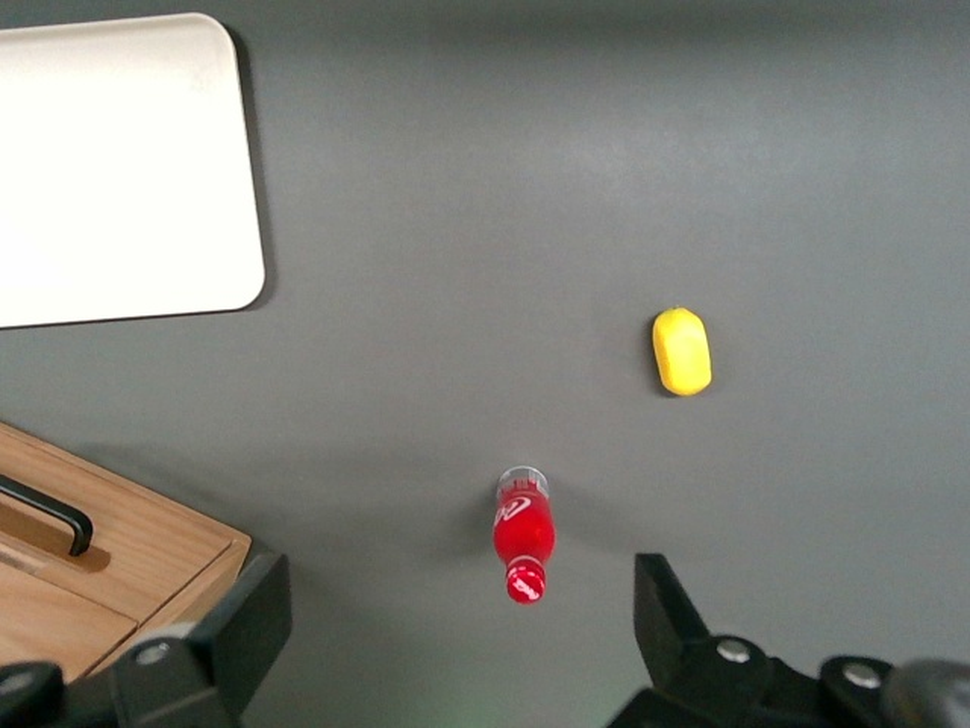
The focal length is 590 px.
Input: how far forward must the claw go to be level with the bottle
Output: 29.7 centimetres.
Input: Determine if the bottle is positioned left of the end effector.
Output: No.
